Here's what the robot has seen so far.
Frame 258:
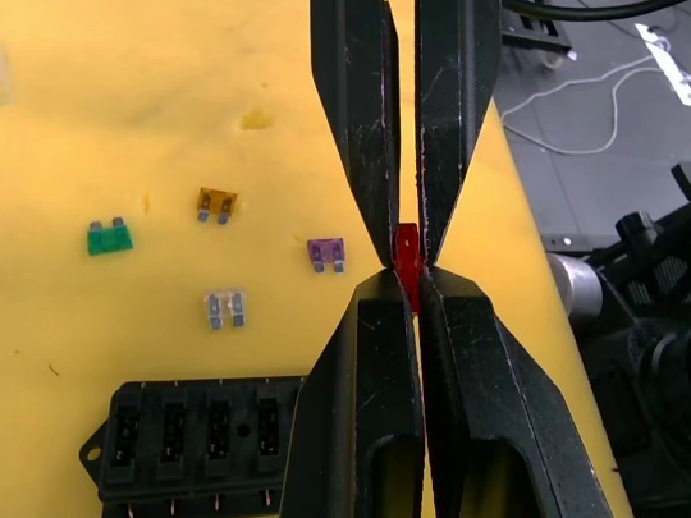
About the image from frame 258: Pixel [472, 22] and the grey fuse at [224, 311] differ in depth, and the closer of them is pixel [472, 22].
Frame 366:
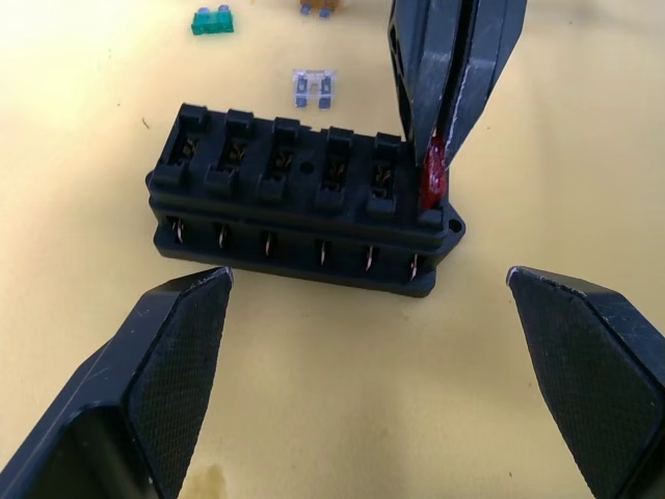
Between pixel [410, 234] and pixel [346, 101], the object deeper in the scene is pixel [346, 101].
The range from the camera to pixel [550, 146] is 16.3 cm.
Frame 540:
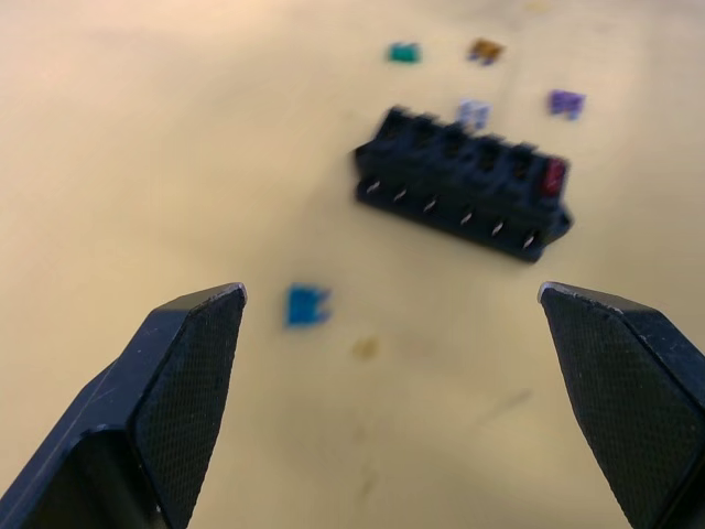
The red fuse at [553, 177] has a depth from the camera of 18.4 cm.
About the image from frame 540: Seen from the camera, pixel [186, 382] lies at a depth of 6.9 cm.
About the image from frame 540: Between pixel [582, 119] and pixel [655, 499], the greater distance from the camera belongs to pixel [582, 119].
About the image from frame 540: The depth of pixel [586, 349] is 8.3 cm.
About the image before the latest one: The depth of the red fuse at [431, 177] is 11.6 cm.
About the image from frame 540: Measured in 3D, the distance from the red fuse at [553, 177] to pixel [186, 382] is 16.9 cm.
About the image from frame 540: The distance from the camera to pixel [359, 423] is 15.5 cm.
